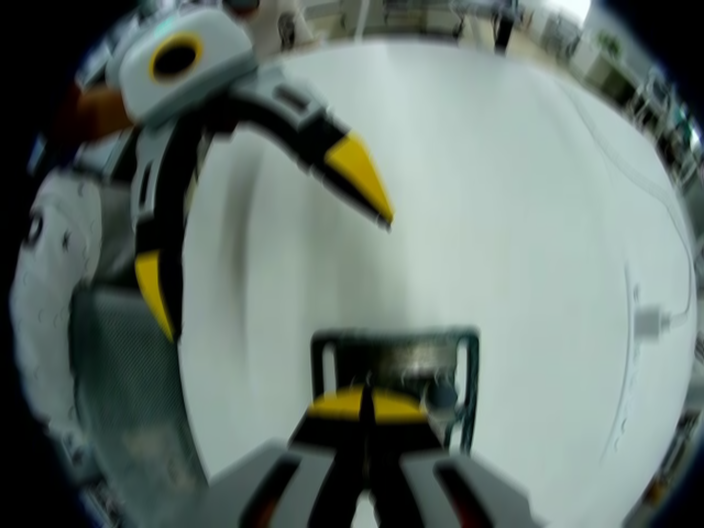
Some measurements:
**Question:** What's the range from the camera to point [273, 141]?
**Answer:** Maybe 23.2 cm.

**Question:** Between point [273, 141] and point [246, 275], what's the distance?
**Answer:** Roughly 16.5 cm in a straight line.

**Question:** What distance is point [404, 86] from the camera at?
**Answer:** Looks like 22.5 cm.

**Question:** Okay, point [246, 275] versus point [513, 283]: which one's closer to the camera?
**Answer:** It's point [513, 283].

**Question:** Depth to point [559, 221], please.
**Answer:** That's 17.7 cm.

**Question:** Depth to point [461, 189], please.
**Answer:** 19.5 cm or so.

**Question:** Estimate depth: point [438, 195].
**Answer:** Somewhere near 19.6 cm.

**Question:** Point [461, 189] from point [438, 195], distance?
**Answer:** Straight line: 2.5 cm.

